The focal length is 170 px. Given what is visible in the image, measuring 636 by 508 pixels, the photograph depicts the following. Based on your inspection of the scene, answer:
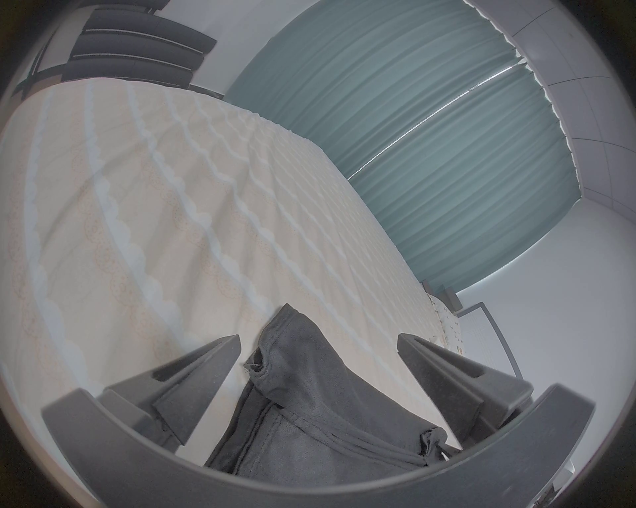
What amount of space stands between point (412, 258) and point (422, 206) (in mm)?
531

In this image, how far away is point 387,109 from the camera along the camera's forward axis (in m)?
1.079

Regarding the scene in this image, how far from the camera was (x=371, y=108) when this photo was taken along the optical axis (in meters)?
1.111

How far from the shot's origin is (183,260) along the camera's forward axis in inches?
4.78

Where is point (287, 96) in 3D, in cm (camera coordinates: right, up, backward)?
(-27.1, 144.8, -122.9)

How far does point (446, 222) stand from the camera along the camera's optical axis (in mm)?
1363

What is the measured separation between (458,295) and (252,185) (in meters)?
2.255

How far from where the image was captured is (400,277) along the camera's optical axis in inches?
29.75

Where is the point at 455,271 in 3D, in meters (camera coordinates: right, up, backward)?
(1.499, -0.190, -1.557)

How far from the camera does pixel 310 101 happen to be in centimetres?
121.1

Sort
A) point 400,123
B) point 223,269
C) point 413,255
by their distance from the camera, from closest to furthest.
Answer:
point 223,269, point 400,123, point 413,255

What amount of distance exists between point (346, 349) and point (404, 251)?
1621 millimetres

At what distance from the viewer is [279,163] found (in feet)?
1.280

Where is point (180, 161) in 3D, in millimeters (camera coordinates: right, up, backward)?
(-173, 117, -166)

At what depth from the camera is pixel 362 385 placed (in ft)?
0.635

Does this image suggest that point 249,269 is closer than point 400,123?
Yes

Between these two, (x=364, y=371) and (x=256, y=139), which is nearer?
(x=364, y=371)

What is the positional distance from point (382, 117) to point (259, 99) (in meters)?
1.198

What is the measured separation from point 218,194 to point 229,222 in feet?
0.137

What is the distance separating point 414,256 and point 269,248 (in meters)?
1.735

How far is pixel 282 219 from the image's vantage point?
10.68 inches

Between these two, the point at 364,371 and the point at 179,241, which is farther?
the point at 364,371

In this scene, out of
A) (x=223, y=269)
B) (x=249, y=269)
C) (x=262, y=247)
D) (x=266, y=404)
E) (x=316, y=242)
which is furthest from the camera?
(x=316, y=242)
